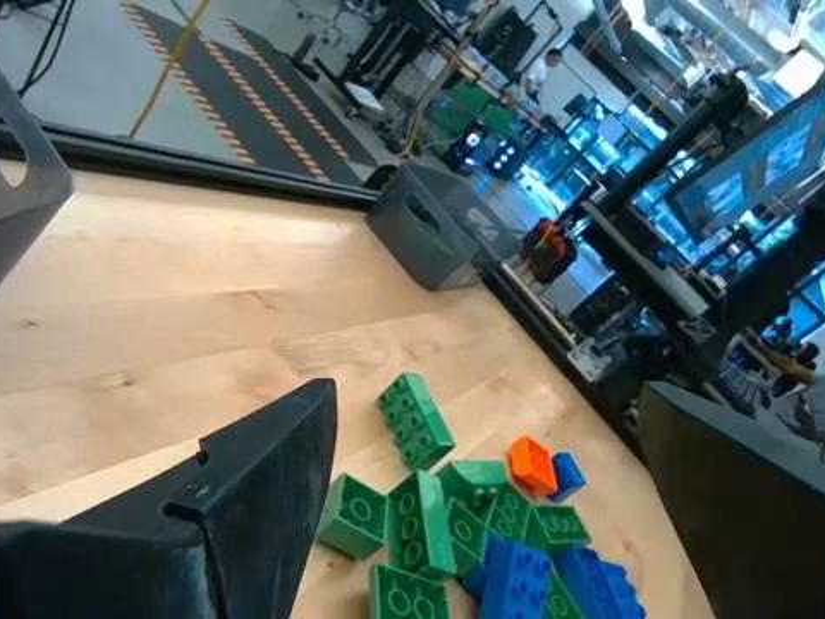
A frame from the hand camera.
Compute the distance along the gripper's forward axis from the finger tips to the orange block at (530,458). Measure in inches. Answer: Approx. 12.3 in.
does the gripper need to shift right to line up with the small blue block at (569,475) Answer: Yep.
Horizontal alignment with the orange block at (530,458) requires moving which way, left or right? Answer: Right.
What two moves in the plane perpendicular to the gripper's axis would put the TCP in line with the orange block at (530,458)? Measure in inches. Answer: Right: 2.8 in; down: 8.8 in.
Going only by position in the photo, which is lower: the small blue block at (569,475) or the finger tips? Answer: The small blue block at (569,475).
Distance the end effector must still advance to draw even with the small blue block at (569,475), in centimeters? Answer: Approx. 31.5 cm.
